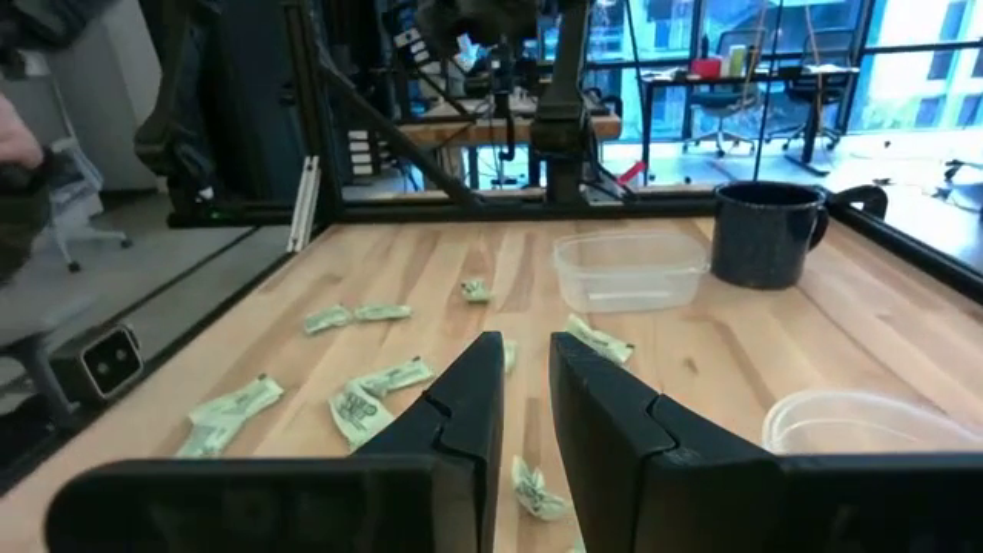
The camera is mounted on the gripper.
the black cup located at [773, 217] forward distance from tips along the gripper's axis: 35.8 cm
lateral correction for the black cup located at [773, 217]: right
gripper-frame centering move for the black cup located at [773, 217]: right: 25.5 cm; down: 5.9 cm
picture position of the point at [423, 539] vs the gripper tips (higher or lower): lower
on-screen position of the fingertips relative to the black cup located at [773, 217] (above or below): below
